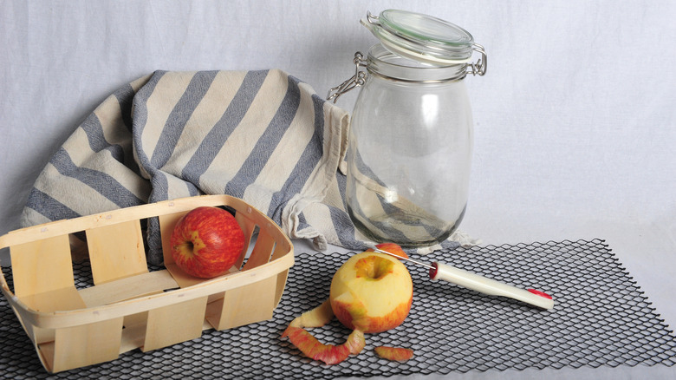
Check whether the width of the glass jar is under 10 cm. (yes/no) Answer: No.
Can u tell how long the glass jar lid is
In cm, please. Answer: 11.0 cm.
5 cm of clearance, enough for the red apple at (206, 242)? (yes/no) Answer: No.
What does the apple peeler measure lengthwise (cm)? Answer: 18.0 cm.
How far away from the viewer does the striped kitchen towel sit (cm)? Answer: 104.6 cm.
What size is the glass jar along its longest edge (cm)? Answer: 24.4 cm.
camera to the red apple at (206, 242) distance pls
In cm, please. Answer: 89.4 cm.
